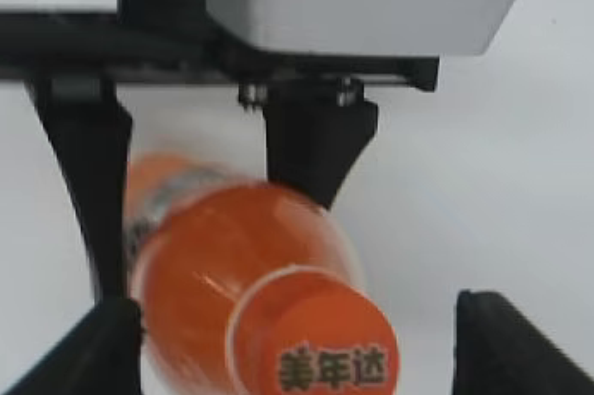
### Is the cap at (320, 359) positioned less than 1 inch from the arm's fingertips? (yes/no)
No

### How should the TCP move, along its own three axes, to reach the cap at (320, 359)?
0.003 m right, 0.024 m down, 0.033 m forward

